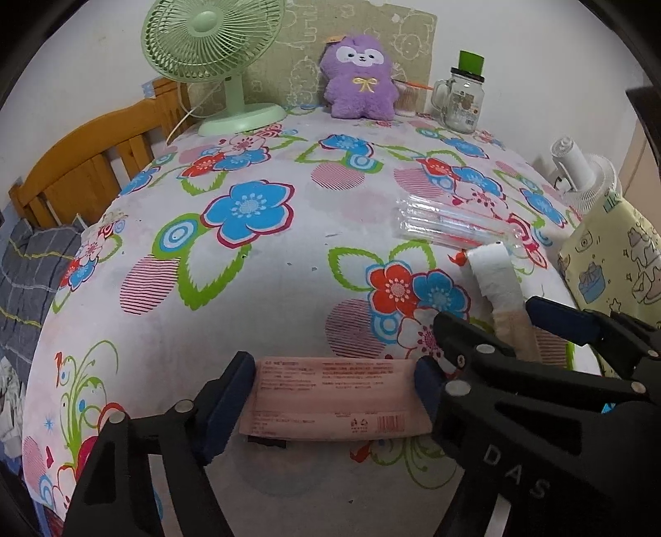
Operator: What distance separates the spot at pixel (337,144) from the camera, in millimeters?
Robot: ~295mm
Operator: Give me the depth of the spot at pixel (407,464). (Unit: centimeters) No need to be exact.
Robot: ~9cm
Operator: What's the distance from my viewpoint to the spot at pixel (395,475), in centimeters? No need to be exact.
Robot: ~9cm
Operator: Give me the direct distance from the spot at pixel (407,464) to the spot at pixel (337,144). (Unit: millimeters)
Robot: ~339mm
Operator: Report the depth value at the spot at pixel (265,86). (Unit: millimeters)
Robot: ~416mm
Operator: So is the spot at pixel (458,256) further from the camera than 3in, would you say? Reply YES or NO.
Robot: YES
